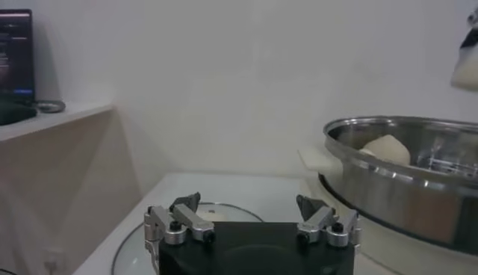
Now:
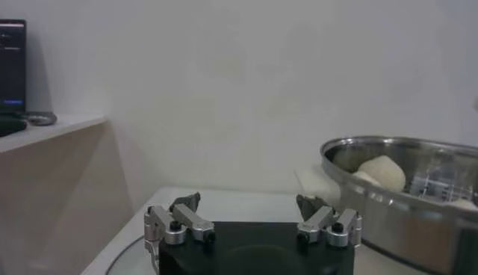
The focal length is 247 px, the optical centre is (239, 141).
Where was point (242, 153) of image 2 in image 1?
[247, 138]
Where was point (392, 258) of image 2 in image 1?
[395, 230]
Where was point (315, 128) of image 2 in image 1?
[320, 112]
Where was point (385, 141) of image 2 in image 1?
[388, 121]
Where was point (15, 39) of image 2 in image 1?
[21, 29]
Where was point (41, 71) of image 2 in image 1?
[47, 60]
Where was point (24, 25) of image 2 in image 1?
[29, 15]
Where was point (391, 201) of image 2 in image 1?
[395, 174]
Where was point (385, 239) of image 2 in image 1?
[388, 211]
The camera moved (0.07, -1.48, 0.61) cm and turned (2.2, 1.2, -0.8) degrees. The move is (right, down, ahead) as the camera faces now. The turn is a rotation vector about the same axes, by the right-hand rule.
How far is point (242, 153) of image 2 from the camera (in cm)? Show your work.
In image 1: (247, 138)
Lens distortion: small
With the camera's turn undone = (247, 138) rotated by (-2.2, -1.2, 0.8) degrees = (242, 148)
Disparity in y = 148 - 153 = -5 px, too small to triangulate
Depth ~ 68.7 cm
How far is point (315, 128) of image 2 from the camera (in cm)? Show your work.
In image 1: (320, 112)
Lens distortion: small
With the camera's turn undone = (320, 112) rotated by (-2.2, -1.2, 0.8) degrees = (314, 123)
Disparity in y = 123 - 128 = -5 px, too small to triangulate
Depth ~ 64.9 cm
